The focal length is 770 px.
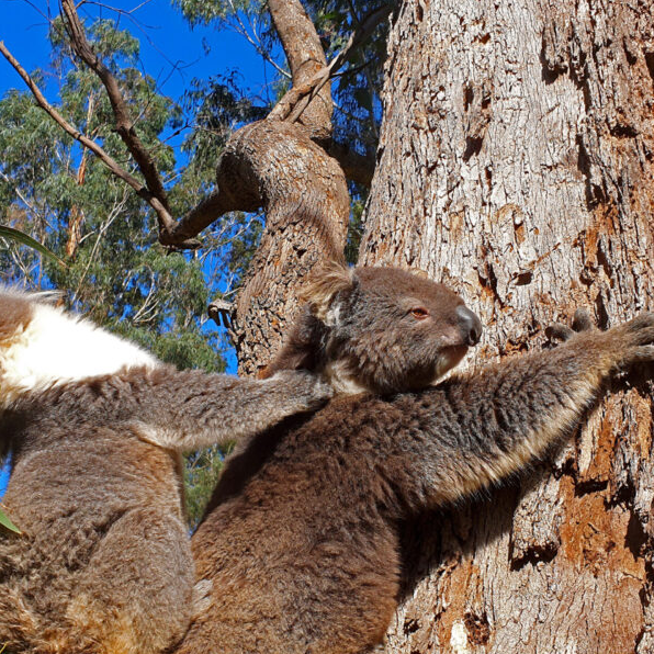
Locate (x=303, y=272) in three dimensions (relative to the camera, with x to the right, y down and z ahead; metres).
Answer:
(-0.15, -0.35, 4.91)

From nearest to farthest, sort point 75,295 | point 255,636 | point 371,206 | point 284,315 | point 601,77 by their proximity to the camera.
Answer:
1. point 255,636
2. point 601,77
3. point 371,206
4. point 284,315
5. point 75,295

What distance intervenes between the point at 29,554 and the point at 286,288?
2517 millimetres

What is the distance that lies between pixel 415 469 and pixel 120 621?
109cm

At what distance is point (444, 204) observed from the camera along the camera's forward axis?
3.19 m

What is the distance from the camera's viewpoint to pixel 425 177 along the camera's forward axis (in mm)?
3348

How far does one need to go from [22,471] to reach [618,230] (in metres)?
2.34

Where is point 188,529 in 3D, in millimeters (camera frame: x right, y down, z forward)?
(-541, 789, 3012)

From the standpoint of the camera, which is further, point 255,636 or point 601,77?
point 601,77

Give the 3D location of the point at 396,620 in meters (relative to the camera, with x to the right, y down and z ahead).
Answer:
(0.23, 0.98, 2.57)

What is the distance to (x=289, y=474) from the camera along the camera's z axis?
108 inches

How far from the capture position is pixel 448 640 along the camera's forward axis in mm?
2410

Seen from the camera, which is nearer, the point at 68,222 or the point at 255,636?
the point at 255,636

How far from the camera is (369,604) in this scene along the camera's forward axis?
251 centimetres

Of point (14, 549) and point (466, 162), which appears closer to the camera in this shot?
point (14, 549)

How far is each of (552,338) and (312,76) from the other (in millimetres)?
5320

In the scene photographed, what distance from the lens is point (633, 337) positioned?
95.6 inches

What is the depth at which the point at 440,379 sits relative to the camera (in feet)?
10.0

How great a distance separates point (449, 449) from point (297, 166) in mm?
3519

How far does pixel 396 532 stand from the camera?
2.66m

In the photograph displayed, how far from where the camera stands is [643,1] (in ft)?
10.4

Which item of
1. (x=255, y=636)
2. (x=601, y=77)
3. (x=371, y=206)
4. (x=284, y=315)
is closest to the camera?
(x=255, y=636)

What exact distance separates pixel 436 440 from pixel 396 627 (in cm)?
63
